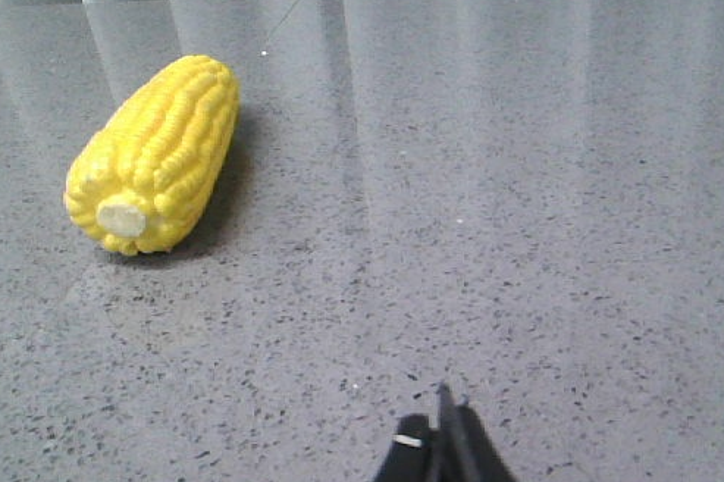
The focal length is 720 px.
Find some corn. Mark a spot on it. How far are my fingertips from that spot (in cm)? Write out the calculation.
Where the fingertips would meet: pixel (447, 468), depth ≈ 11.7 cm
Corn: pixel (141, 182), depth ≈ 26.8 cm
Ahead = object depth - fingertip depth = 26.8 - 11.7 = 15.1 cm
Right of the fingertips ≈ -10.9 cm
Down from the fingertips ≈ -6.4 cm
Total distance = √(ahead² + right² + down²) = √(15.1² + (-10.9)² + (-6.4)²) = 19.7 cm
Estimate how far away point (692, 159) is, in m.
0.345
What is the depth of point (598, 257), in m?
0.275
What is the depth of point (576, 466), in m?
0.190
